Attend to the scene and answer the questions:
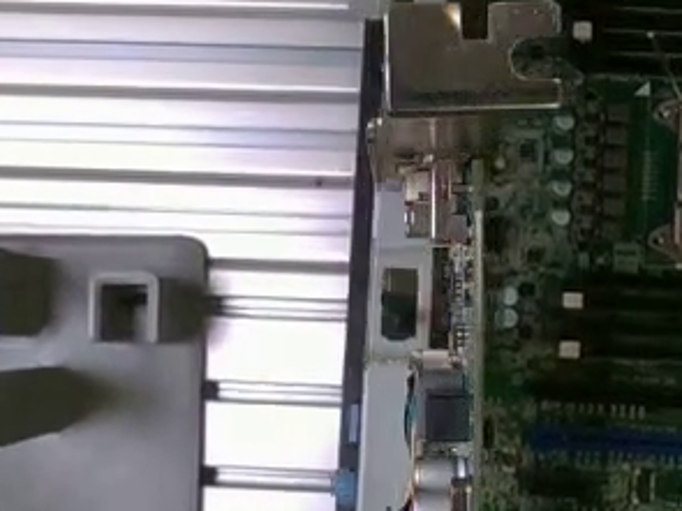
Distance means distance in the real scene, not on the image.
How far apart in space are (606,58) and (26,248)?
0.914 ft

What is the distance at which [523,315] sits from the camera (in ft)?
1.292

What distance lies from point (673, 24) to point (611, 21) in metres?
0.028

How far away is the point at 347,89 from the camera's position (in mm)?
434

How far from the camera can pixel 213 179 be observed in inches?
17.10

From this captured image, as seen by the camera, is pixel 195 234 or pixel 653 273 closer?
pixel 653 273

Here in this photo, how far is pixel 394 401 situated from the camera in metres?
0.246

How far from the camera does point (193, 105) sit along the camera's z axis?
0.438m

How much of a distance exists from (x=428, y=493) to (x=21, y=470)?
0.327m

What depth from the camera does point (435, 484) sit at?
5.63 inches

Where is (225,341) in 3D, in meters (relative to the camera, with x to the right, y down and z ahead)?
(-0.054, 0.040, 0.426)

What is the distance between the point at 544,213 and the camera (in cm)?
39.7

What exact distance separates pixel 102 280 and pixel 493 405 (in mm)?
176

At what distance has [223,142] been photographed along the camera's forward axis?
43.6 cm

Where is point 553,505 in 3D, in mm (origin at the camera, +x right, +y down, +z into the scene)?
(92, 108, 387)

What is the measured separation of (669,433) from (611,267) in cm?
7.6

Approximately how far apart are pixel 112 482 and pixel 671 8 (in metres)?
0.330

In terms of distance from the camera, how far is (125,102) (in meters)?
0.441

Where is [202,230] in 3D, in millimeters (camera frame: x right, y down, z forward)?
(-65, -12, 432)

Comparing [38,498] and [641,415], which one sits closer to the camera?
[641,415]
